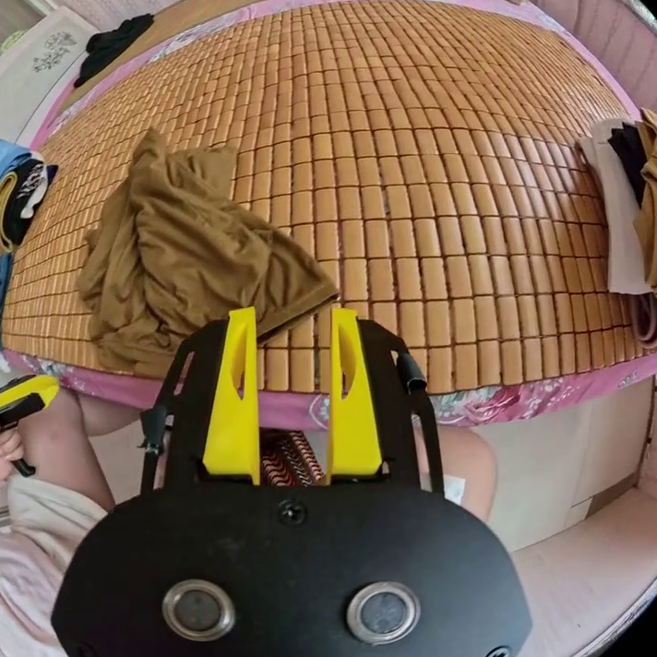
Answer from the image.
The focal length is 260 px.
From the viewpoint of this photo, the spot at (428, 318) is 21.6 centimeters away.
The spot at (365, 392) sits 8.0 centimeters from the camera.
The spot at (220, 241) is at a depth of 22.1 centimeters.
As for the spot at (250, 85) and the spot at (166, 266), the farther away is the spot at (250, 85).
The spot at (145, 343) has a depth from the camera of 23.8 centimeters.
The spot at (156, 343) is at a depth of 23.7 centimeters.
